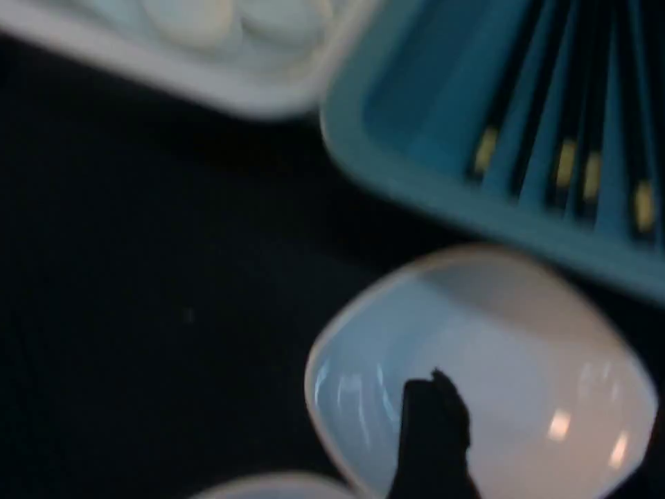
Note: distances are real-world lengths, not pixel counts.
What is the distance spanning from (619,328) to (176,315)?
0.594ft

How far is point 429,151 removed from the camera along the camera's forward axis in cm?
25.7

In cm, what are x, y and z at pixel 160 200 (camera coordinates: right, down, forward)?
(-7.5, -2.1, 27.1)

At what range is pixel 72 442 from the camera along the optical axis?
0.893 ft

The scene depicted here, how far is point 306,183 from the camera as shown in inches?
10.42

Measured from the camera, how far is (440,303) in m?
0.251

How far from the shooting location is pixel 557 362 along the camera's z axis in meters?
0.237

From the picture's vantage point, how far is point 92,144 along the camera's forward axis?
27.6 cm

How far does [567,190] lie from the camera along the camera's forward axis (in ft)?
0.823

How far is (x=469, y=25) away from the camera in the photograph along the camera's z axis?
254 mm

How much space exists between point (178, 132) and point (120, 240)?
5.3cm

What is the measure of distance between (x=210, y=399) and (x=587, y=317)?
15.4cm

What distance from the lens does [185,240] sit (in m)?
0.269

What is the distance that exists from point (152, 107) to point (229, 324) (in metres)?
0.100

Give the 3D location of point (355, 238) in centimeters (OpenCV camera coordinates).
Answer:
(0.9, -0.5, 26.1)

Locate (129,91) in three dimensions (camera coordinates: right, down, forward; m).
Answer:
(-0.089, -0.069, 0.275)

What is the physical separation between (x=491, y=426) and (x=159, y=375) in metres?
0.138

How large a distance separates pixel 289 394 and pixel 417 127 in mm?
122
